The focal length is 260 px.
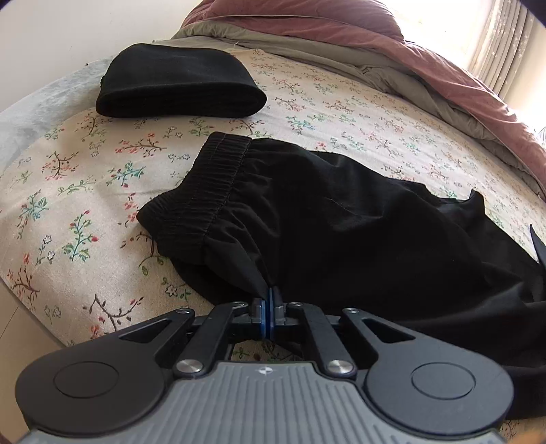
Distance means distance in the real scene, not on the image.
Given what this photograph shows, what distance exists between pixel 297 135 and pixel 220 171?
0.177 metres

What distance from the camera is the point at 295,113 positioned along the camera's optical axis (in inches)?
14.52

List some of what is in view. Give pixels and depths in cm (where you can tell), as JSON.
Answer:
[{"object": "waistband", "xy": [204, 191], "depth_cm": 17.5}, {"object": "bed", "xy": [324, 113], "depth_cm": 39.3}, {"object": "pants", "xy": [341, 222]}]

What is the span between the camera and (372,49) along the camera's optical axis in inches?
21.64

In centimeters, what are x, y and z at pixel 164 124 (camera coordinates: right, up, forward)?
(-13.0, 14.0, 28.9)

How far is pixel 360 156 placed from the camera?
1.045ft

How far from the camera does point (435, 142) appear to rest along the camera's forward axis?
1.447 feet

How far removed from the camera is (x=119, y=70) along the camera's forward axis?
0.900ft

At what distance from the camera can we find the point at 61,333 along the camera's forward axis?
126 millimetres

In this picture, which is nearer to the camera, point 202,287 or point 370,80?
point 202,287

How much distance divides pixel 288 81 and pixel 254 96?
207 millimetres

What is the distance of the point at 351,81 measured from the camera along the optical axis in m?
0.563

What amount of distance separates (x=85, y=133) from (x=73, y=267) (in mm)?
212

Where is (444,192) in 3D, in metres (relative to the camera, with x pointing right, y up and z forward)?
(0.272, 0.063, 0.313)

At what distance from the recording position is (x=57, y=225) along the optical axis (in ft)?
0.556

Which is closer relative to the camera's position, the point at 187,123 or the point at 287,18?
the point at 187,123

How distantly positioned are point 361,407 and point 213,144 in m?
0.210

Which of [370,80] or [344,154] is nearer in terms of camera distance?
[344,154]
